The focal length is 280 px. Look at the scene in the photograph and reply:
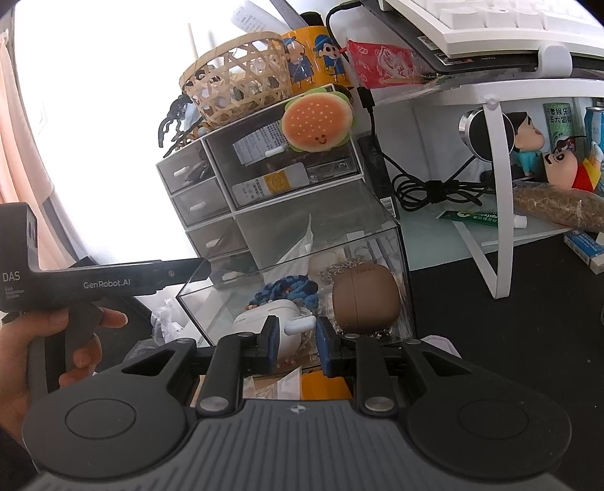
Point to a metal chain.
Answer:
(339,270)

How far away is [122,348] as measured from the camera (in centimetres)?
56.5

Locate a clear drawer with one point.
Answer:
[399, 272]

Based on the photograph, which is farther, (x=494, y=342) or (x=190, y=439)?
(x=494, y=342)

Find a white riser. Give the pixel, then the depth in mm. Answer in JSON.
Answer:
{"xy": [502, 211], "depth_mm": 138}

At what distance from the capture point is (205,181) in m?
0.293

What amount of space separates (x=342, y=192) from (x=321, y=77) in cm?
14.3

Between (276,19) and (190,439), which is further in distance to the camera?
(276,19)

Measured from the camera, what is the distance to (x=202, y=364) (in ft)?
0.270

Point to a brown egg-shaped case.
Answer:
(364, 298)

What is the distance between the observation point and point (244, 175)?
0.285 metres

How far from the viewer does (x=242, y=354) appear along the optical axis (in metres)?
0.082

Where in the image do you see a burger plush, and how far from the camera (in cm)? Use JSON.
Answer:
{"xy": [319, 119], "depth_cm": 21.0}

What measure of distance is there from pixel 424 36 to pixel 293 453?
21.8cm

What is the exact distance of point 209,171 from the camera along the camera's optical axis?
0.288 metres

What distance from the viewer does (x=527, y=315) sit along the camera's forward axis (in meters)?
0.143

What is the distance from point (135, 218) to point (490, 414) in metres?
0.661

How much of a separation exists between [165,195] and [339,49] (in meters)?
0.412

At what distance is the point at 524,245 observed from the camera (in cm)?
20.3

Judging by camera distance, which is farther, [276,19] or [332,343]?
[276,19]

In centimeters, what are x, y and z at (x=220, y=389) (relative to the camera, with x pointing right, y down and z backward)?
(-1.9, 3.3, -6.0)

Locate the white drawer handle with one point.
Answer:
(299, 323)

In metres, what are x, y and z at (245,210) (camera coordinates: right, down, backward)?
(-0.058, -0.049, -0.299)
